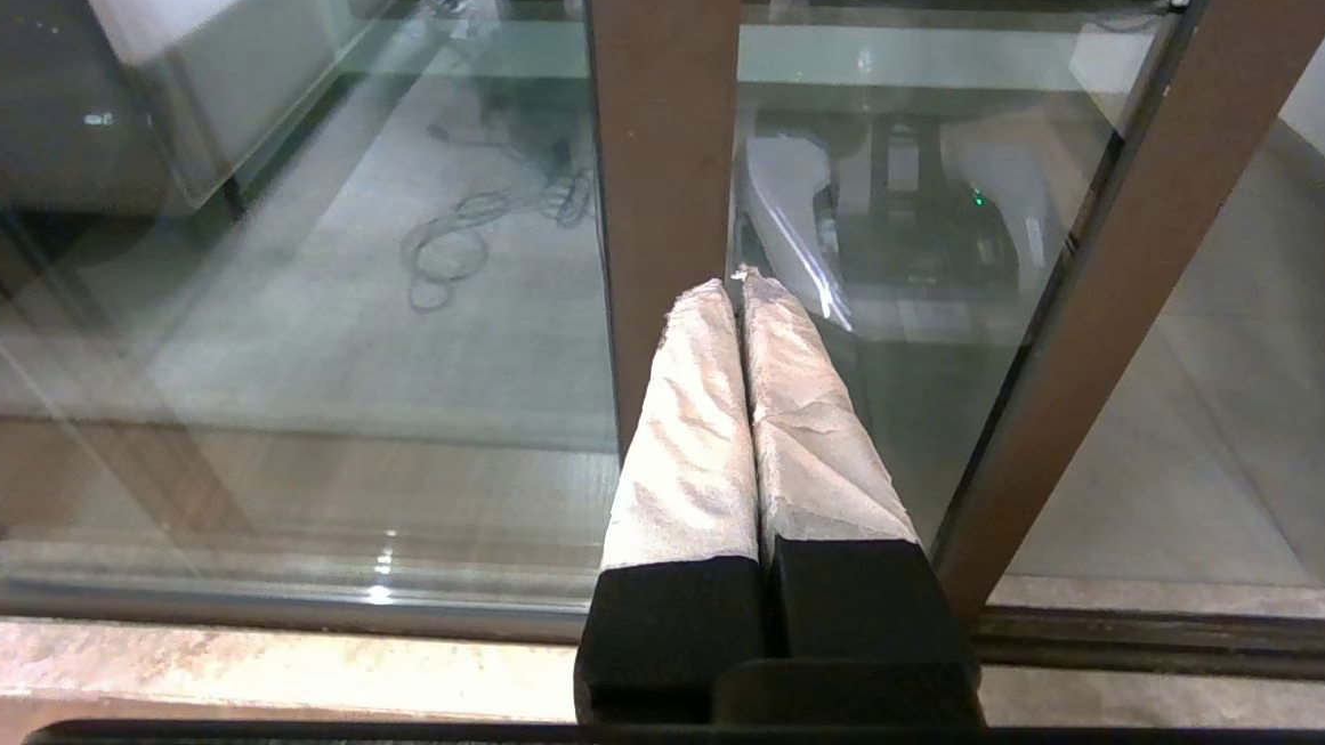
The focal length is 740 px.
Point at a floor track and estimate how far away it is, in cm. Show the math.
Pixel: (1136, 637)
Opposite edges: (1185, 673), (1187, 615)
Apparent size = √((1187 − 1185)² + (673 − 615)²) = 58 px
True size ≈ 8.6 cm
Distance = focal length × true size / apparent size = 740 × 8.6 / 58 = 109.7 cm
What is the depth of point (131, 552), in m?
0.895
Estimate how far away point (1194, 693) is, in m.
1.010
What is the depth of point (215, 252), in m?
0.548
